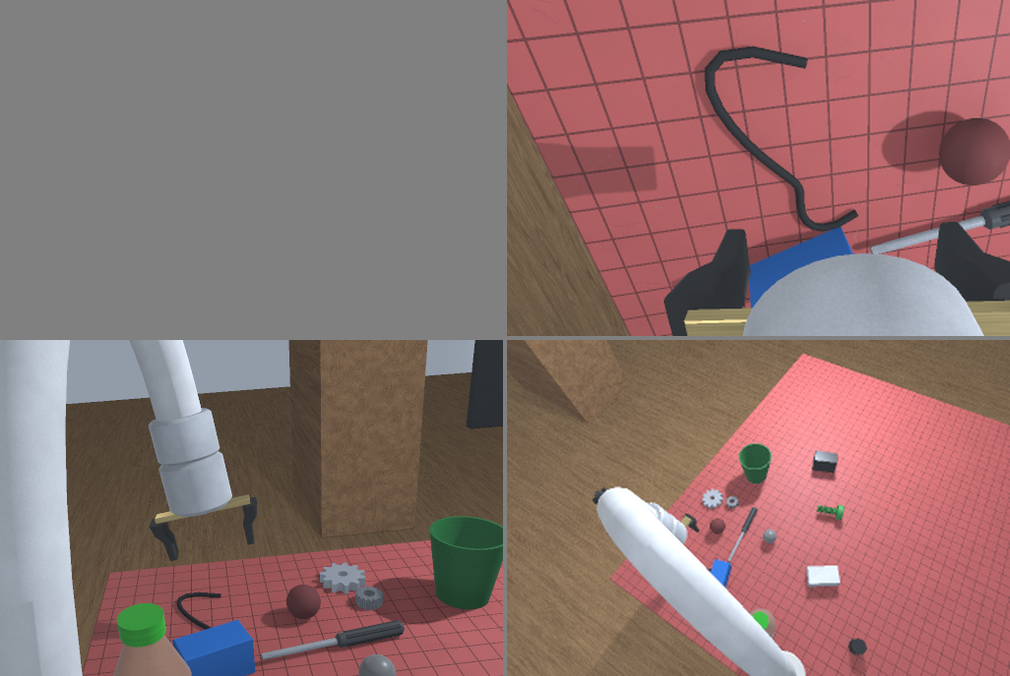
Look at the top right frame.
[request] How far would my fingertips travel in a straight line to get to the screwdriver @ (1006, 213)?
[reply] 6.7 inches
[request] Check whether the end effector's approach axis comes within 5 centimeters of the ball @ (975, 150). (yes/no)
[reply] no
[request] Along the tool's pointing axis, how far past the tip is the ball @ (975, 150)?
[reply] 2.9 inches
